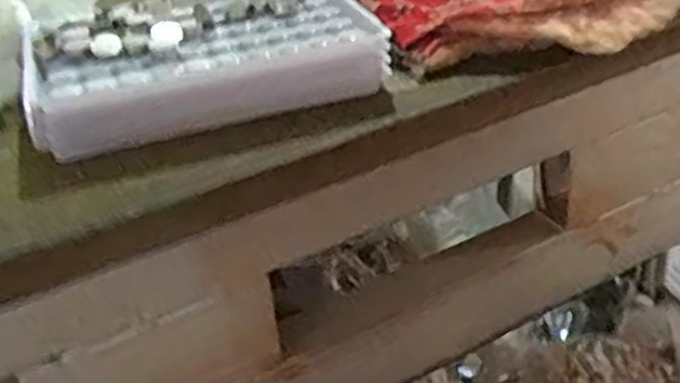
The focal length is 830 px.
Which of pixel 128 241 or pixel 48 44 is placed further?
pixel 48 44

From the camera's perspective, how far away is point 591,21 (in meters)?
0.33

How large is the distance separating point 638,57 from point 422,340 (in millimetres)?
161

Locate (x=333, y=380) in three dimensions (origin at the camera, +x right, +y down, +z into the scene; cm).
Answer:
(-0.3, 8.4, 37.0)

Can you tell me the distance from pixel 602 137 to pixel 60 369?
0.27m

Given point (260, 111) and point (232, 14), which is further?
point (232, 14)

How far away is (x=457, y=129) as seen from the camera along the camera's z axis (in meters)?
0.31

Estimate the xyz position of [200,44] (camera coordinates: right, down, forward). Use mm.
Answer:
(-52, -54, 308)

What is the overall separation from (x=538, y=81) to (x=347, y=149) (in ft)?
0.29

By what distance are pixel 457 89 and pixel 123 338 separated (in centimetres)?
15.2

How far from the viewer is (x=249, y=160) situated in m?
0.27

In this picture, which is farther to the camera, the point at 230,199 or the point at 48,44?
the point at 48,44

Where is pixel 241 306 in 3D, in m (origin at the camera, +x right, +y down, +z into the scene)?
(-0.038, 0.045, 0.326)

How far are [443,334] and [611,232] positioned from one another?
0.11m

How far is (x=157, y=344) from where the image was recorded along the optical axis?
31.3 centimetres

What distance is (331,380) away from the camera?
1.210 ft

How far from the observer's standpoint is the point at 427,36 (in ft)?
1.08

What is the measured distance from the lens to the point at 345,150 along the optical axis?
283 millimetres

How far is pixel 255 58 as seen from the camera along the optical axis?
29.8 centimetres

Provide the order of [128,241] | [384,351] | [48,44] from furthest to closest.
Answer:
1. [384,351]
2. [48,44]
3. [128,241]

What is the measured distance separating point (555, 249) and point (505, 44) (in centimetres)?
13.7

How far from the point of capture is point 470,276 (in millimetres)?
397

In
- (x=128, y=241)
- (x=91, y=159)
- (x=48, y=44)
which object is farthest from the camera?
(x=48, y=44)
